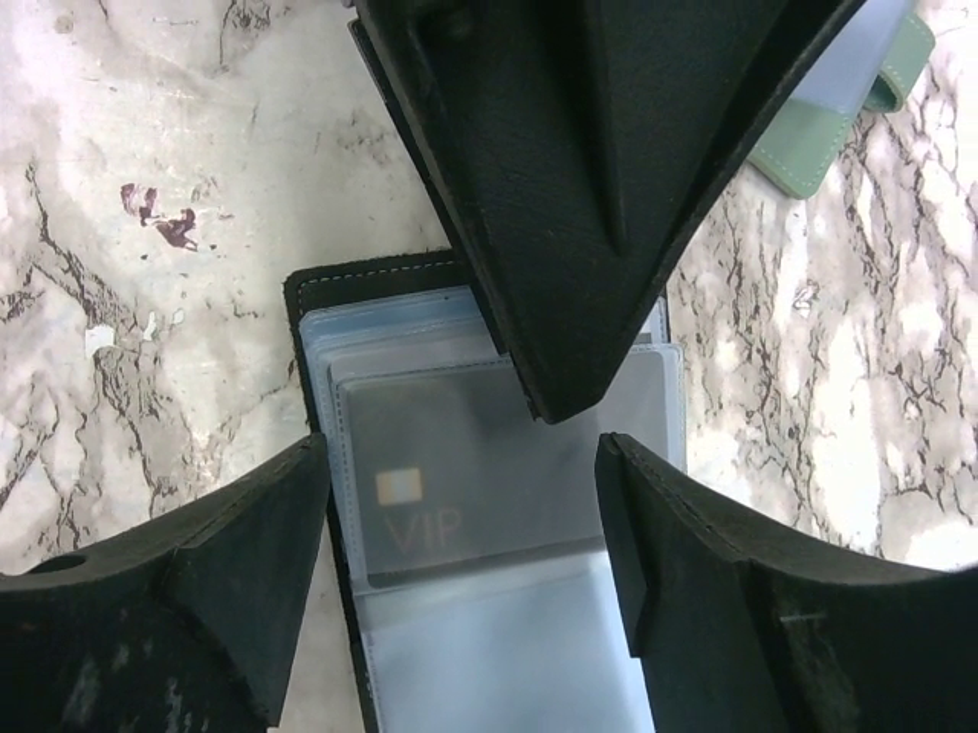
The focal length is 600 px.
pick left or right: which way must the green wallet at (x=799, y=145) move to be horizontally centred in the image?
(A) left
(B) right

(A)

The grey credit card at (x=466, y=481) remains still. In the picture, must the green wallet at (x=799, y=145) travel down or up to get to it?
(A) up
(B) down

(B)

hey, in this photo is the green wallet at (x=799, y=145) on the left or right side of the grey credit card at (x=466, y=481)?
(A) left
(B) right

(B)

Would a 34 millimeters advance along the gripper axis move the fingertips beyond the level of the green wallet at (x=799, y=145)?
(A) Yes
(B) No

(B)

